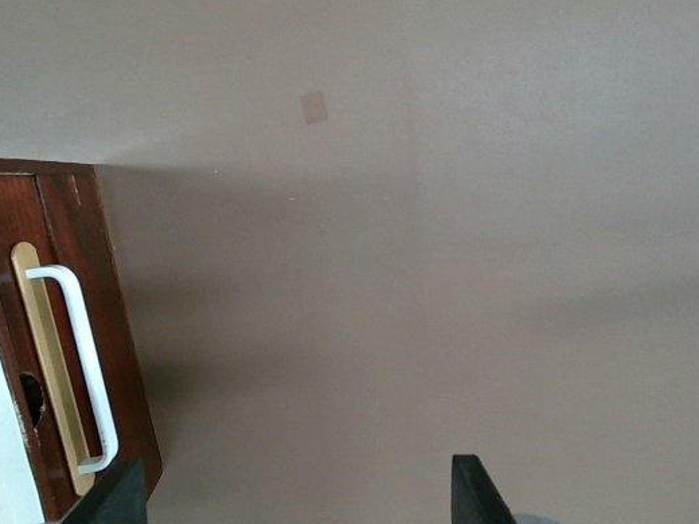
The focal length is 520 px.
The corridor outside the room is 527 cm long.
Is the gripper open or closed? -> It is open.
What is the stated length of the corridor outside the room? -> 527 cm.
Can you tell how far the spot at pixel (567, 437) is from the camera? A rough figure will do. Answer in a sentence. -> Its depth is about 61 cm.
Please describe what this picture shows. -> The picture shows a dark brown wooden piece of furniture with a handle at the left, beside a plain greyish-beige surface, with two dark gripper fingers at the bottom edge.
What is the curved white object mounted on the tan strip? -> A handle.
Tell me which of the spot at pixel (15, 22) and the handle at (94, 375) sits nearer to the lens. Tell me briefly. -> The handle at (94, 375).
